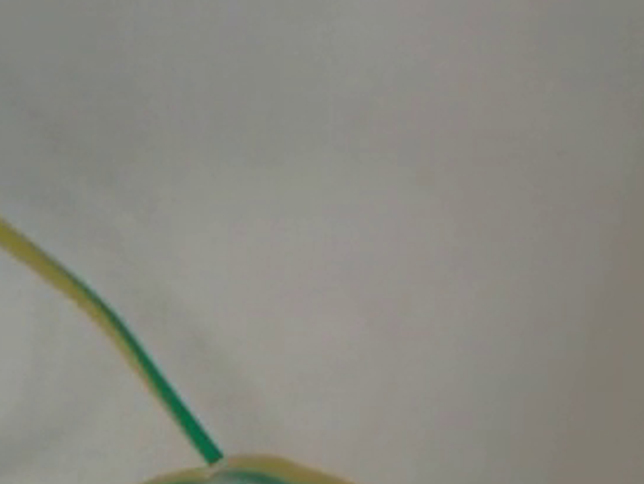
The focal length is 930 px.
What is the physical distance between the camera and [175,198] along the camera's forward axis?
0.510 ft

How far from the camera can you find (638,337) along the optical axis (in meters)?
0.164

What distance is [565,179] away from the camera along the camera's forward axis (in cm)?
16.2

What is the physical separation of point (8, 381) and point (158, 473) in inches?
1.08

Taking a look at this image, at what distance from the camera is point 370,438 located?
6.19 inches

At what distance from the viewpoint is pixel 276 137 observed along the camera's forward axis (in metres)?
0.158

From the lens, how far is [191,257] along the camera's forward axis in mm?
155

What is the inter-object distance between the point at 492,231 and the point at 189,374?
5.7 centimetres

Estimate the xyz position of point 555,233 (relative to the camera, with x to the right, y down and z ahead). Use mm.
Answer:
(41, -2, 161)

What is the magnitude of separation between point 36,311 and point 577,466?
0.314 feet

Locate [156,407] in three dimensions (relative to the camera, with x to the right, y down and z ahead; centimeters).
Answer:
(-2.7, 2.7, 15.3)

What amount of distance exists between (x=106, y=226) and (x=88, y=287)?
0.033 ft

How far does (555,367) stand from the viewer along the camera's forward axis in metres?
0.160

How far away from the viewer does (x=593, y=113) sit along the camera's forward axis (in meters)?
0.163

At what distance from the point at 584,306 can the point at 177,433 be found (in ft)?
0.241

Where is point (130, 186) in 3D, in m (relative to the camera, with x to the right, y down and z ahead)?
(-0.030, -0.008, 0.155)

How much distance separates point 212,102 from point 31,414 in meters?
0.058

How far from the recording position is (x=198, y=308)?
0.155m
